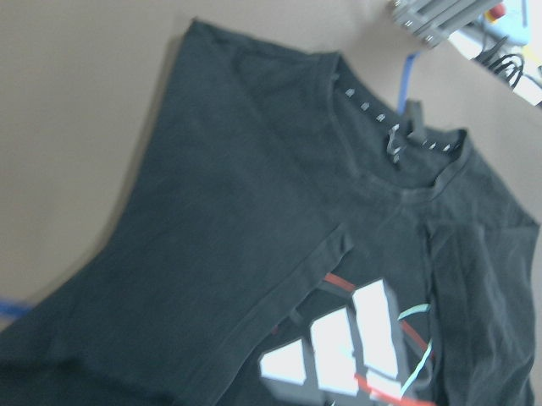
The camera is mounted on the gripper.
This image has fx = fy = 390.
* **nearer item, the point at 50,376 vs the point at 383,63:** point at 50,376
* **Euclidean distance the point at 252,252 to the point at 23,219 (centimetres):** 15.5
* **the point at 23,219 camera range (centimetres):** 24.3
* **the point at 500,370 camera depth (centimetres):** 38.5
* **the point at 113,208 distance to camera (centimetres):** 26.8
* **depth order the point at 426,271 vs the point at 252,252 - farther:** point at 426,271
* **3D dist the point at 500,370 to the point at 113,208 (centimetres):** 38.8
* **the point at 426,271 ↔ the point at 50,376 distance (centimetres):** 32.4
